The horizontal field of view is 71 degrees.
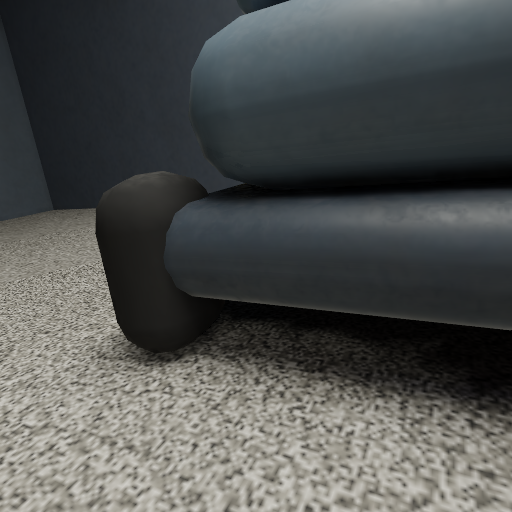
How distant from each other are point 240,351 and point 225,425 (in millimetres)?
299

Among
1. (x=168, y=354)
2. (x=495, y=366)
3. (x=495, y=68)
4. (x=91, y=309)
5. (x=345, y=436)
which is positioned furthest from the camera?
(x=91, y=309)

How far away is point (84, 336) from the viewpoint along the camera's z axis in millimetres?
1294

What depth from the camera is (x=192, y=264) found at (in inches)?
35.53

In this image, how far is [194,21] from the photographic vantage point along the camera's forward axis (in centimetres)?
373.1

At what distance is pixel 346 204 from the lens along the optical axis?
30.00 inches

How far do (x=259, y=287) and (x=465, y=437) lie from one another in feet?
1.651

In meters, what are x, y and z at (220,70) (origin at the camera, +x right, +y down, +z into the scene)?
(-0.080, -0.418, 0.814)

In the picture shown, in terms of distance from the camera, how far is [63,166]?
531.0 cm

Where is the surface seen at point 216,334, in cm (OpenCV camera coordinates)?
(-13.1, 26.0, 119.8)

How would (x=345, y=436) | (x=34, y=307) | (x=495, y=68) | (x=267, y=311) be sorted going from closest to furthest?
(x=495, y=68), (x=345, y=436), (x=267, y=311), (x=34, y=307)

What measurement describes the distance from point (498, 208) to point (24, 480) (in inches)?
40.28

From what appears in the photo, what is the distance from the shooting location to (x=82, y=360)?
1.133 meters

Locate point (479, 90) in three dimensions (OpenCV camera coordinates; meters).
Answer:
(0.375, -0.278, 0.606)

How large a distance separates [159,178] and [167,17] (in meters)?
3.754

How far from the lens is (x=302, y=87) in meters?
0.721

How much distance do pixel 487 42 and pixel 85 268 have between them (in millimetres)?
2157

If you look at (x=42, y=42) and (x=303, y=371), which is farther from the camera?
(x=42, y=42)

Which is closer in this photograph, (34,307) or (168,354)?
(168,354)

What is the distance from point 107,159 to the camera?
191.75 inches

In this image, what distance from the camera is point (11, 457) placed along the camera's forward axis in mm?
775

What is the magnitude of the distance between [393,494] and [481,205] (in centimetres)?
51.5

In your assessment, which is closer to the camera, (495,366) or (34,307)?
(495,366)
